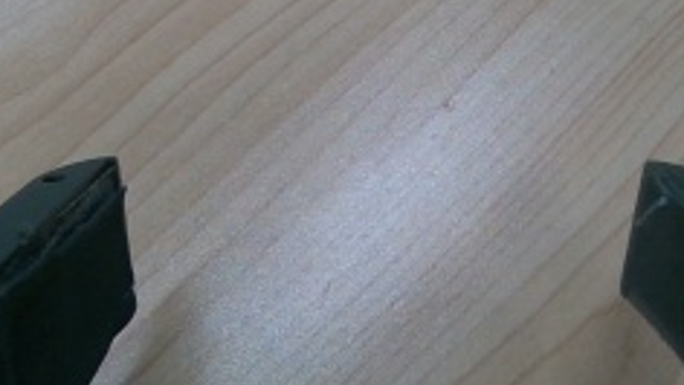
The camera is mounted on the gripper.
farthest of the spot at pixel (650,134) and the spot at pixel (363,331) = spot at pixel (650,134)
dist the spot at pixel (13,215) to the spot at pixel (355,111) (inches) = 3.1
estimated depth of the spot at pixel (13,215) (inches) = 3.1
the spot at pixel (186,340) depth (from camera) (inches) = 4.5
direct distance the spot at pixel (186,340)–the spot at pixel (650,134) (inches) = 4.2
